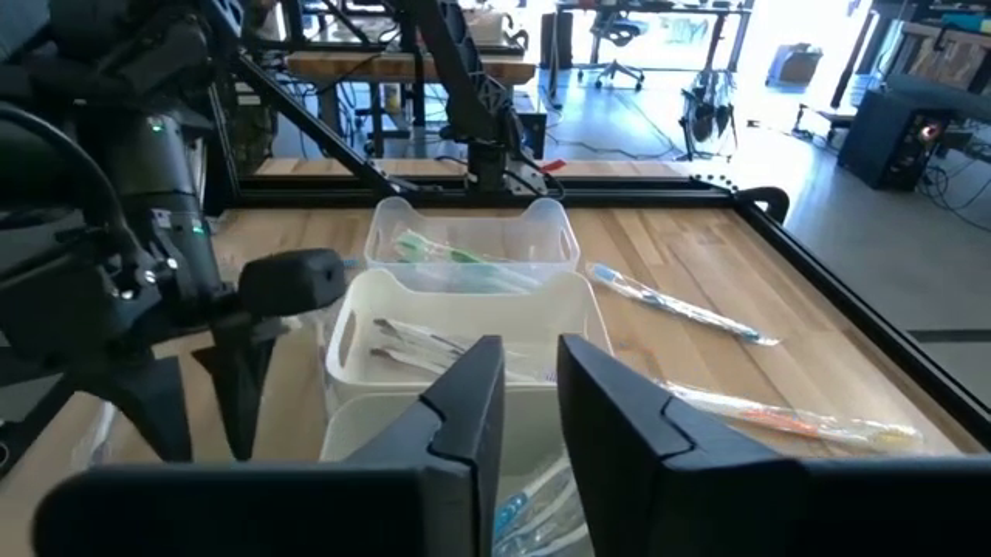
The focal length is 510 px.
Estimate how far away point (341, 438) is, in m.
0.307
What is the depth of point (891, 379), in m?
0.452
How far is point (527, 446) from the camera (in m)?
0.338
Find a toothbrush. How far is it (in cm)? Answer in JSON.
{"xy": [604, 276], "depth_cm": 56.0}
